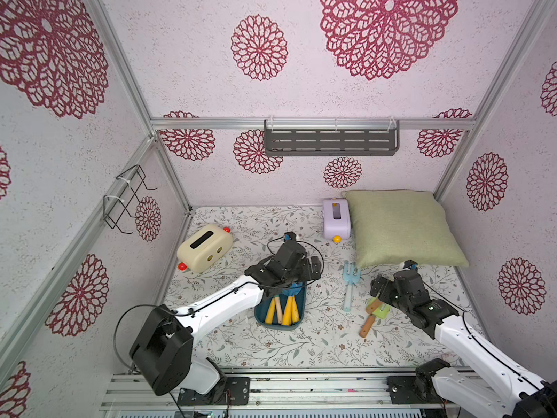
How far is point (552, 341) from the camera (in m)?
0.695
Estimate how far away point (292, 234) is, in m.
0.764
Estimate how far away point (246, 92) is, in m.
0.883
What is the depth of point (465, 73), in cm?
84.7
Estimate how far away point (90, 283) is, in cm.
70.6
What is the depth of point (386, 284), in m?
0.763
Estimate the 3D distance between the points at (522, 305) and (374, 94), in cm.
81.9
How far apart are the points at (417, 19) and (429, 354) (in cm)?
99.6
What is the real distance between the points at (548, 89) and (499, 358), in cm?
72.9
